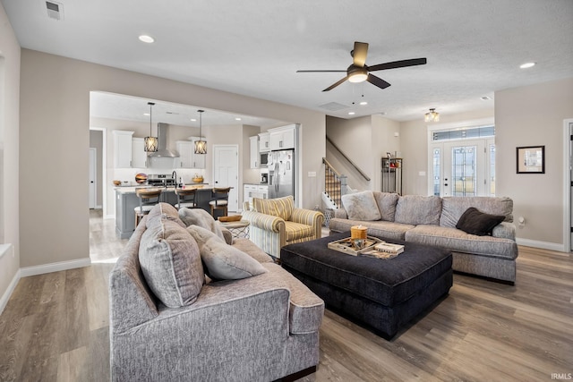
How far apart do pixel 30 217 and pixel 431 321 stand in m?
4.50

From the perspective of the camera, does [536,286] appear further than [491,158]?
No

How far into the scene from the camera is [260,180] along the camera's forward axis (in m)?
9.01

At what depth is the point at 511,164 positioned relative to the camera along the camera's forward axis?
488 centimetres

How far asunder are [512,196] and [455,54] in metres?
2.95

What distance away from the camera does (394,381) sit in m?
1.63

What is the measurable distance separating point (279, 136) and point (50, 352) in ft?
19.8

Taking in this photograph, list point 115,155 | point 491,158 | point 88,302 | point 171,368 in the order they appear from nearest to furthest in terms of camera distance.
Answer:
point 171,368 < point 88,302 < point 491,158 < point 115,155

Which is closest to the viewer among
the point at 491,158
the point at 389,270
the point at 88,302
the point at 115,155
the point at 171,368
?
the point at 171,368

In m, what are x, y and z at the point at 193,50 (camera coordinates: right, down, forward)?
(-1.13, -1.72, 3.38)

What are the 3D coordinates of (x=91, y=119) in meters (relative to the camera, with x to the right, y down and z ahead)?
(-5.16, -1.90, 7.33)

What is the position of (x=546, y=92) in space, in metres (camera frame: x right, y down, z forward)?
(4.25, -1.61, 4.51)

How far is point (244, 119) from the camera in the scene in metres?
7.82

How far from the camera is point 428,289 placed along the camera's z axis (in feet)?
7.82

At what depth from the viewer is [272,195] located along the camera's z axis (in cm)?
739

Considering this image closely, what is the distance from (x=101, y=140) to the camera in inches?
376

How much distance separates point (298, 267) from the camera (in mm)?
2721

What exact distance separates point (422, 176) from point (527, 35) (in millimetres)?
4929

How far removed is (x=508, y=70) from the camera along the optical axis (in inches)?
158

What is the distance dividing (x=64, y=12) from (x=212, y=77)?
1.93 meters

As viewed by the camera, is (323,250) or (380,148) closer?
(323,250)

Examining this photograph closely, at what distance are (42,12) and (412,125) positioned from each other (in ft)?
25.8

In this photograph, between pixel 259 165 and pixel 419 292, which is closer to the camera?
pixel 419 292
